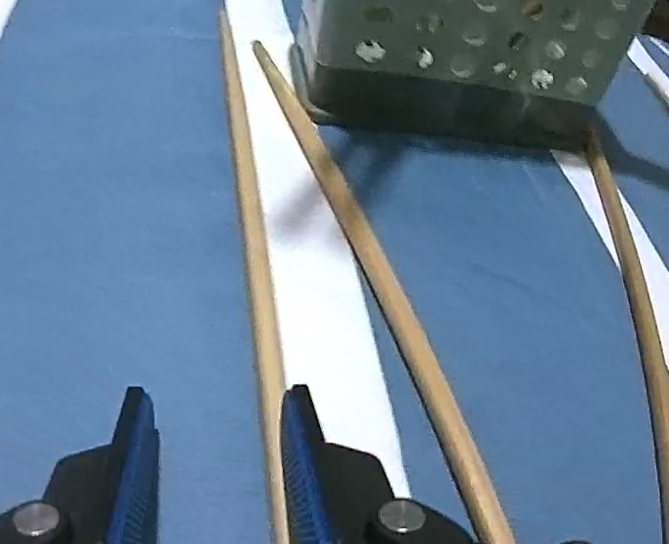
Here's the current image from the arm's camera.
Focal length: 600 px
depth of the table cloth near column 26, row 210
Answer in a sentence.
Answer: Relative to the camera, the table cloth near column 26, row 210 sits at a depth of 16.2 centimeters.
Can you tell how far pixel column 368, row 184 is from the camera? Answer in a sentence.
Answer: In camera coordinates, pixel column 368, row 184 has a depth of 20.2 centimeters.
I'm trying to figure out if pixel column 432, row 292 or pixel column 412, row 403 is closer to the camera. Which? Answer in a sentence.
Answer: Of the two, pixel column 432, row 292 and pixel column 412, row 403, the one nearest the camera is pixel column 412, row 403.
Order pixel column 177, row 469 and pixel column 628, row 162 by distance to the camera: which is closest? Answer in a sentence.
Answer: Of pixel column 177, row 469 and pixel column 628, row 162, the one in front from the camera's view is pixel column 177, row 469.
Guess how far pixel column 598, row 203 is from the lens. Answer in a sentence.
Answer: Pixel column 598, row 203 appears at a camera distance of 22.8 centimeters.
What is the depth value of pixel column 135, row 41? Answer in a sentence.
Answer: Along the camera's viewing axis, pixel column 135, row 41 is 23.2 centimeters out.
